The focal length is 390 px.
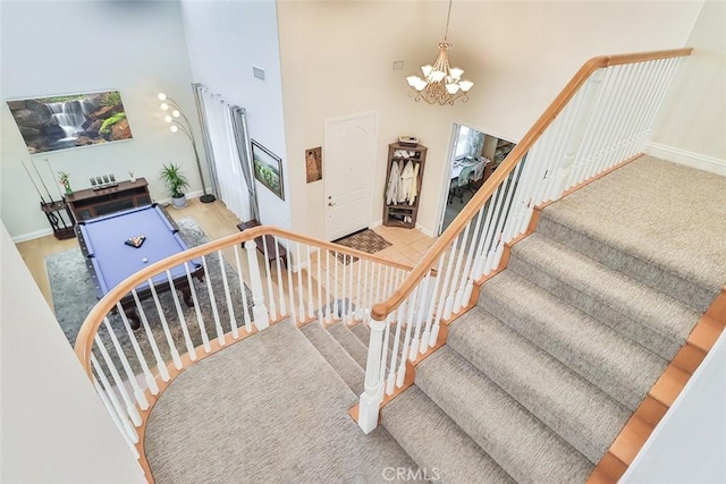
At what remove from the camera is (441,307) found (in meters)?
2.31

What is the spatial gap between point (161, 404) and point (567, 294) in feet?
8.16

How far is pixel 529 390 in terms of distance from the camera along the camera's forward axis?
2014 mm

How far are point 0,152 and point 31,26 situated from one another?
1828 mm

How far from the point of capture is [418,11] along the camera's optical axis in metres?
5.26

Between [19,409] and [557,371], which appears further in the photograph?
[557,371]

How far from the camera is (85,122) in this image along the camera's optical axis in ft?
19.6

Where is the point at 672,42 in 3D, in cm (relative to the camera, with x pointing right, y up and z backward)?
(265, 171, -330)

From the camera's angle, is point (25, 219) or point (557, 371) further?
point (25, 219)

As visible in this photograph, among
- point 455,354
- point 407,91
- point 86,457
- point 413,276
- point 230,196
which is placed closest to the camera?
point 86,457

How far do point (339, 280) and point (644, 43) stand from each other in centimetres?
433

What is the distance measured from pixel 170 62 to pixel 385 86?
3633 millimetres

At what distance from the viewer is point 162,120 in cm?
662

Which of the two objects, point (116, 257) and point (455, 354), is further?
point (116, 257)

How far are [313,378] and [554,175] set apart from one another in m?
2.06

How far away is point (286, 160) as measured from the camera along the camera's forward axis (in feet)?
16.3

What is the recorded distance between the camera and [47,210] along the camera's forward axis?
603 centimetres

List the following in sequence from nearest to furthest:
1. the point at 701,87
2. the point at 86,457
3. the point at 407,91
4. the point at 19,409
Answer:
the point at 19,409, the point at 86,457, the point at 701,87, the point at 407,91

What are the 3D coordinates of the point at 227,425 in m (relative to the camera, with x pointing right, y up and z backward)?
(-0.78, -1.06, -2.22)

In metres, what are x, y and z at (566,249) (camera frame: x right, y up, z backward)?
(1.28, -0.05, -2.43)

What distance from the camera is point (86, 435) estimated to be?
109cm

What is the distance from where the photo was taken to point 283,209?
5625 millimetres

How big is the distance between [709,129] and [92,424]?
4360mm
